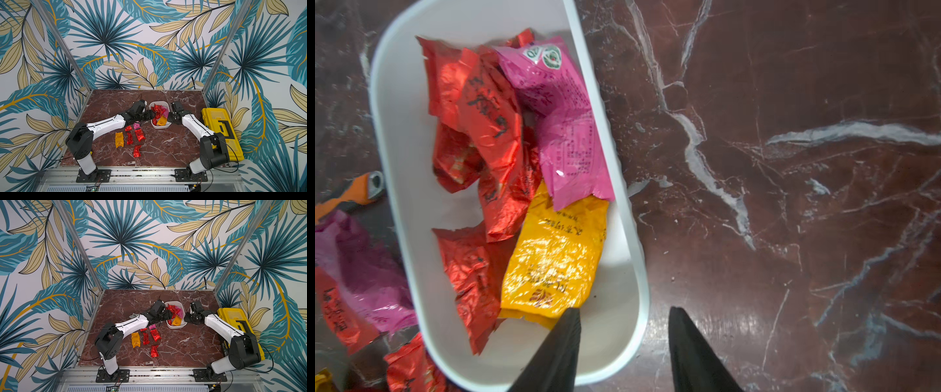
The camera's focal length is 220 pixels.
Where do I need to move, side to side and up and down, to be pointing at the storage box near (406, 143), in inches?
6.5 left, 1.8 up
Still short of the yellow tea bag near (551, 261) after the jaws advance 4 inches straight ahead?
No
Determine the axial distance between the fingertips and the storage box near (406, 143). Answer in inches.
4.0
